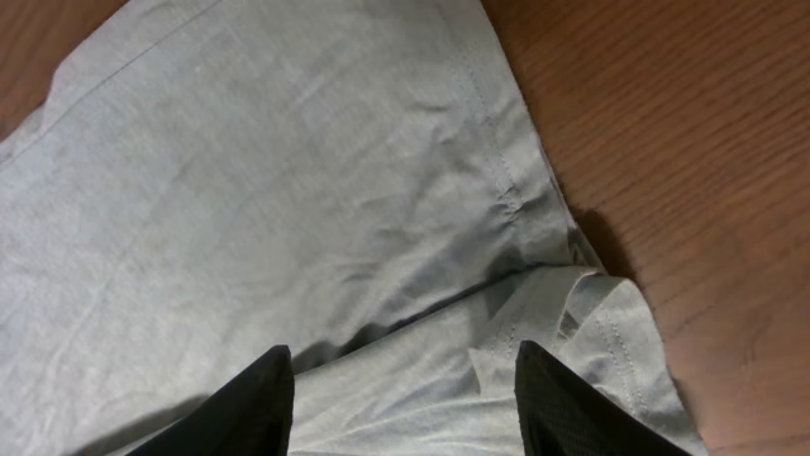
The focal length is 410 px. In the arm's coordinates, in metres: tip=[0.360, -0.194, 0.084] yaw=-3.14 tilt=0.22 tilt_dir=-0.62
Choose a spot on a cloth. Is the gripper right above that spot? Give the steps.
Cloth: pixel (280, 188)
Where the gripper would land: (440, 241)
Gap right in the image ≈ -0.075 m
Gap up in the image ≈ 0.021 m
Image right, in the arm's axes = (cos(yaw), sin(yaw)) = (cos(-3.14), sin(-3.14)) = (-1.000, -0.002)
Image up, in the arm's axes = (-sin(yaw), cos(yaw)) = (0.002, -1.000)
Move = gap right · image right + gap up · image up = -0.075 · (-1.000, -0.002) + 0.021 · (0.002, -1.000) = (0.075, -0.021) m
New position = tip + move = (0.360, -0.194) + (0.075, -0.021) = (0.435, -0.215) m
Distance to move = √(0.075² + (-0.021)²) = 0.078 m
Lined up (within 0.02 m)? 0.078 ≥ 0.02, so no
